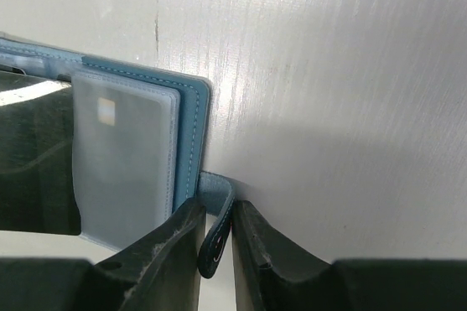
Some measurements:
1. gripper has to go left to reach the pale card located at (121, 163)? Yes or no?
Yes.
